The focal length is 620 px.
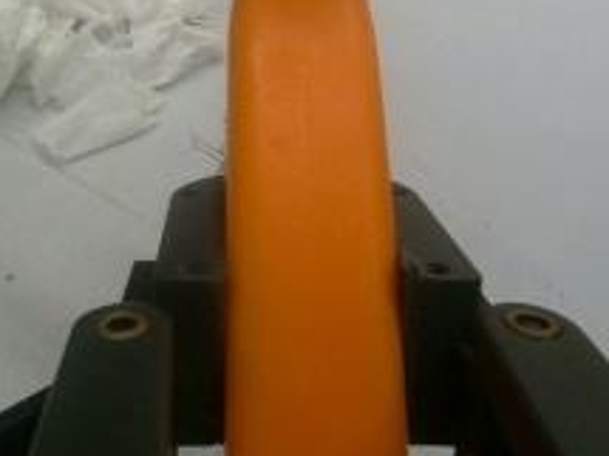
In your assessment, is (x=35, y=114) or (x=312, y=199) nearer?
(x=312, y=199)

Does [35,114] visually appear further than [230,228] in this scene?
Yes

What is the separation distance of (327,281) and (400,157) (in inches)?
7.39

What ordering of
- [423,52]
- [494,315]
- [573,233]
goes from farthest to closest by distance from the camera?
[423,52], [573,233], [494,315]

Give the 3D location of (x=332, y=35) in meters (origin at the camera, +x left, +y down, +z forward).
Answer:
(-0.004, -0.030, 0.095)

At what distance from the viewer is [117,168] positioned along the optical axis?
0.806 feet

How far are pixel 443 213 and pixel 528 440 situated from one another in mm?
188

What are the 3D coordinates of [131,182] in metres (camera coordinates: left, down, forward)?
(0.070, -0.018, 0.242)

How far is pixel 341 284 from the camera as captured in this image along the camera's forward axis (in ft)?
0.267

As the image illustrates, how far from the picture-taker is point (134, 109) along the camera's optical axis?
0.850 ft

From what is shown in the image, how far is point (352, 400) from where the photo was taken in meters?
0.077

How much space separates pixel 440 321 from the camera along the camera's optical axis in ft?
0.262

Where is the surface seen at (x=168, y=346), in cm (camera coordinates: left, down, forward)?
(1.5, 1.3, 6.7)

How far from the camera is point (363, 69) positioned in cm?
9.4

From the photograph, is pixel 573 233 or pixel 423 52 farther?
pixel 423 52

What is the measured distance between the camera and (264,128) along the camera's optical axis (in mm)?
89

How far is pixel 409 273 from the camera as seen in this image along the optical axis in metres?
0.081

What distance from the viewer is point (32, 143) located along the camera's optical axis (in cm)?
25.1

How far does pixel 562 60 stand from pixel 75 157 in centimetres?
23.2

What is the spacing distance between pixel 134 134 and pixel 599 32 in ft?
0.776

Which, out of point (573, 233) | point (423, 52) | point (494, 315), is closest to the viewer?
point (494, 315)

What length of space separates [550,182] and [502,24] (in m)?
0.107
